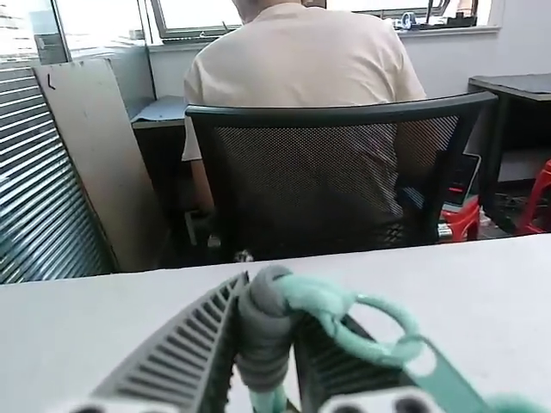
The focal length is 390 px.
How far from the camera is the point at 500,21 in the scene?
5.972ft

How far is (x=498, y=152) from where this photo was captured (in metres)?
1.854

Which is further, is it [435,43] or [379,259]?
[435,43]

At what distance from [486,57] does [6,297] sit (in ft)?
6.946

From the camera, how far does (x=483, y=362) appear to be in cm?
32.3

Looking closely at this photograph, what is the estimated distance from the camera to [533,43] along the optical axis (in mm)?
1831

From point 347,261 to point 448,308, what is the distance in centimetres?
12.4

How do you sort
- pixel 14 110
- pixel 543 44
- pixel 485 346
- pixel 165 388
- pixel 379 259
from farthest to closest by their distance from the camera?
pixel 543 44
pixel 14 110
pixel 379 259
pixel 485 346
pixel 165 388

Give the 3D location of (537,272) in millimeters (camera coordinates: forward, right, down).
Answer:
(414, 277, 67)

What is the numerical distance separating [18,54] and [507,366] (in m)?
0.982

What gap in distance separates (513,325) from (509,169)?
72.43 inches

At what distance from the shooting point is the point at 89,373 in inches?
14.34

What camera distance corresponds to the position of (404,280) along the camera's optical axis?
0.427 m

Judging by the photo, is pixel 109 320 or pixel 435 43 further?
pixel 435 43

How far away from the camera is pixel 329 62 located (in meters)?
0.687

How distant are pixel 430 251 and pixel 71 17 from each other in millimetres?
1124

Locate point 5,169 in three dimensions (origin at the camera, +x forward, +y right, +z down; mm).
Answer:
(727, -506, -74)

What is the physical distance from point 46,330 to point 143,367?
0.415 m

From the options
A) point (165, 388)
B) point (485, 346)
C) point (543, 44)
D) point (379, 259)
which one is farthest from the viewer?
point (543, 44)

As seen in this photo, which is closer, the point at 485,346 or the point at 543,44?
the point at 485,346

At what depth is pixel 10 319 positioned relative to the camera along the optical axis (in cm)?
45.4

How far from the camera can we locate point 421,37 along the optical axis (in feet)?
6.167

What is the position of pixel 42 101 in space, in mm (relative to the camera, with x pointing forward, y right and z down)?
(877, -526, -242)
